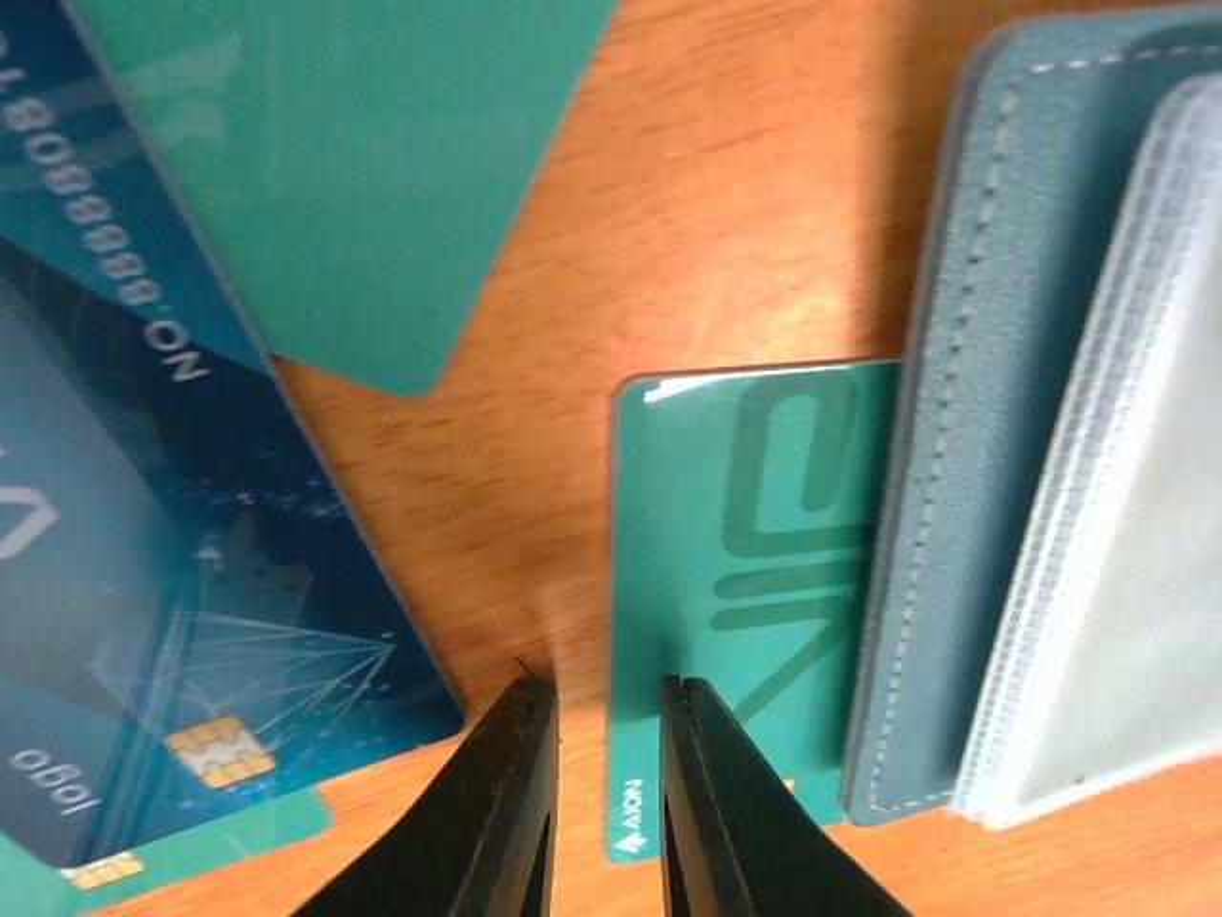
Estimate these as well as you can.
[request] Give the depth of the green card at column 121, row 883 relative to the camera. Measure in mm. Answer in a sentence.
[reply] It's 97 mm away.
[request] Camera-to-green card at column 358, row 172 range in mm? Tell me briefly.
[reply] About 59 mm from the camera.
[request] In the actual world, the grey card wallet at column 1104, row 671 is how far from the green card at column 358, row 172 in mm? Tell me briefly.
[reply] 100 mm or so.
